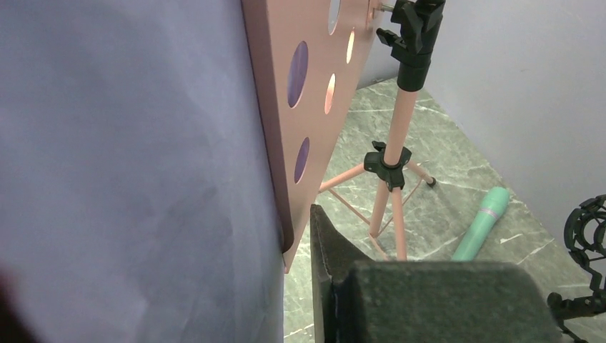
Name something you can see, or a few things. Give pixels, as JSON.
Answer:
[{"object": "lavender page", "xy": [108, 179]}]

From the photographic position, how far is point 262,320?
7.9cm

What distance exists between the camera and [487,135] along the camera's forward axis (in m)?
0.684

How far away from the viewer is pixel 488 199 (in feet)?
2.024

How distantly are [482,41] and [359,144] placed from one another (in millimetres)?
330

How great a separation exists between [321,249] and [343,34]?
101mm

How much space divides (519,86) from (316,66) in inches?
24.37

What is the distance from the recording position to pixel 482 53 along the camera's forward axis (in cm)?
62.8

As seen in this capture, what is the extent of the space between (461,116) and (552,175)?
0.802ft

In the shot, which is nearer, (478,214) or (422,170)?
(478,214)

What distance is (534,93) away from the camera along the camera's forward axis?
1.796 ft

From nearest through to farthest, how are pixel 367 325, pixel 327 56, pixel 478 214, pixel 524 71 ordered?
pixel 367 325
pixel 327 56
pixel 524 71
pixel 478 214

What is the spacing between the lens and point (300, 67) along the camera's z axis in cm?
8.5

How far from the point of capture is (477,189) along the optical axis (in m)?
0.667

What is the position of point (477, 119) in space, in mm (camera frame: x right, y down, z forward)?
(383, -114, 698)

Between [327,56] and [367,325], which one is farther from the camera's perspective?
[327,56]

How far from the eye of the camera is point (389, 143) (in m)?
0.370

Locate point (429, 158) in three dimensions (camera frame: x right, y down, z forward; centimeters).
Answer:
(28.1, -2.8, 72.0)
